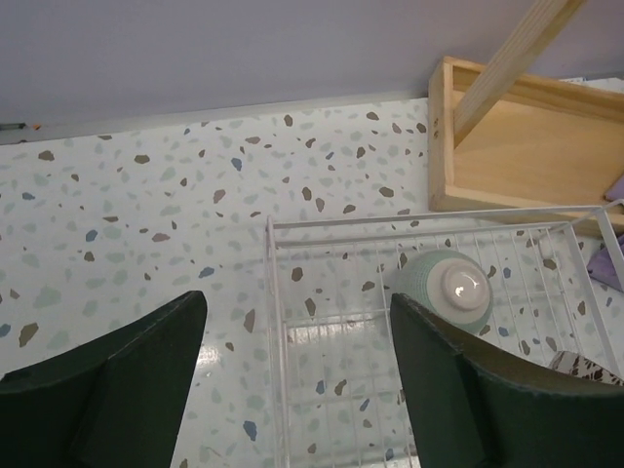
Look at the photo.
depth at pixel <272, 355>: 44 cm
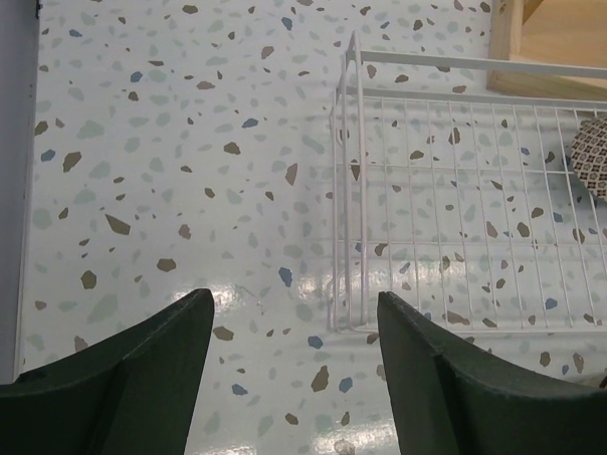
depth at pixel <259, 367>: 39 cm
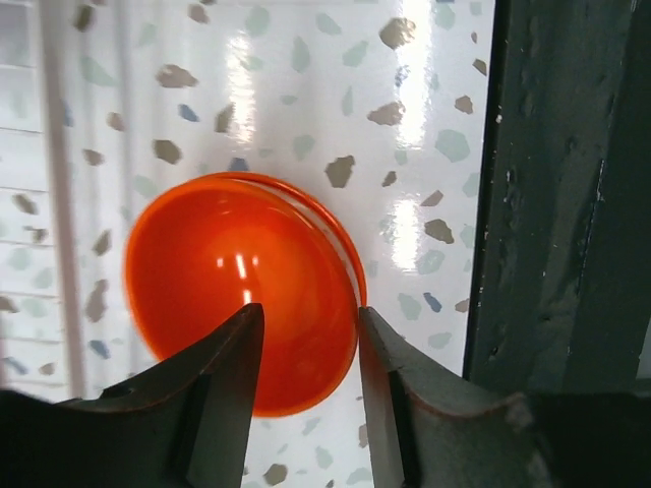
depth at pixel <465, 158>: 22 cm
